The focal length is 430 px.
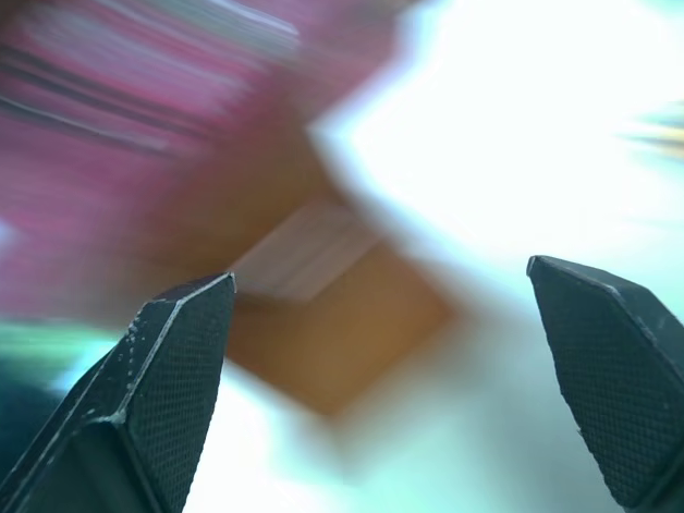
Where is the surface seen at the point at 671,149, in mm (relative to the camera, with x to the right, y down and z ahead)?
(183, -59, 235)

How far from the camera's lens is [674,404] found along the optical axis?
0.189 ft

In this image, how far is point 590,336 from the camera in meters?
0.076

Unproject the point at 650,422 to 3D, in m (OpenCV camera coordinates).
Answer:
(0.045, 0.024, 0.062)

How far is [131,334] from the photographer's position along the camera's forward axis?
0.067 meters

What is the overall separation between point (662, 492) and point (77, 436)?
0.271 feet

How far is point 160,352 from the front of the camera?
65mm

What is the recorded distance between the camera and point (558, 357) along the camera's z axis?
0.292 feet

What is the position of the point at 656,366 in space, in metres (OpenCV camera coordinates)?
(0.045, 0.016, 0.061)

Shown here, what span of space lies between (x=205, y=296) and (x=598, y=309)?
7.2cm

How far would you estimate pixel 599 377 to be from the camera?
7.4cm

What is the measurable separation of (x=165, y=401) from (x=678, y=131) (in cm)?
29.4

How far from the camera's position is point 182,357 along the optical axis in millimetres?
71

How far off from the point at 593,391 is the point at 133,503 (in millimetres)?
77

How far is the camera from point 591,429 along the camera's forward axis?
7.7cm

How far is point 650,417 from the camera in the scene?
6.2cm
